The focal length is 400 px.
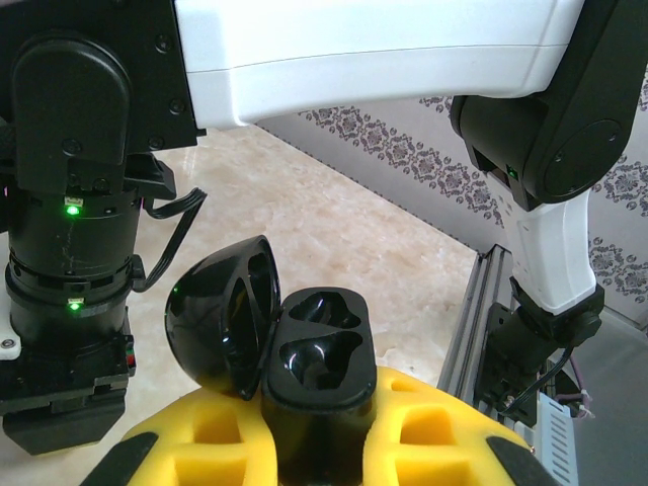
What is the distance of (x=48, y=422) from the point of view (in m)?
0.22

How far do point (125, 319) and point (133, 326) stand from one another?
12.4 cm

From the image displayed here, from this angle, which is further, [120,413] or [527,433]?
[527,433]

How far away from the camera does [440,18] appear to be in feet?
0.55

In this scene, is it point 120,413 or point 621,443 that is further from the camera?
point 621,443

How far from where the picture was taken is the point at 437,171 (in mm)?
772

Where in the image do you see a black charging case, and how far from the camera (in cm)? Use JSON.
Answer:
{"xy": [323, 354], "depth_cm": 8.2}

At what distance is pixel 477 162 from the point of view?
0.965 feet

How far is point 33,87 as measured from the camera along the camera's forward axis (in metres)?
0.12

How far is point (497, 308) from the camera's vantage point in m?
0.58

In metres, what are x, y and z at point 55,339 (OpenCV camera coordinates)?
(-0.138, 0.049, 0.208)

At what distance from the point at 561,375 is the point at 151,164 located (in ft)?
1.84

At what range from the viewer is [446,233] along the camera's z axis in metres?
0.81

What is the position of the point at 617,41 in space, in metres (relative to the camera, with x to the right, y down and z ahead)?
(0.136, -0.093, 0.179)

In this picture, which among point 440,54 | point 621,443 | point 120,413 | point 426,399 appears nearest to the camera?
point 426,399

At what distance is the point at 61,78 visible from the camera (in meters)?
0.12

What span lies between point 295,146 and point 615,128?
2.384ft

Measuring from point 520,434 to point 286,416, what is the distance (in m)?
0.45
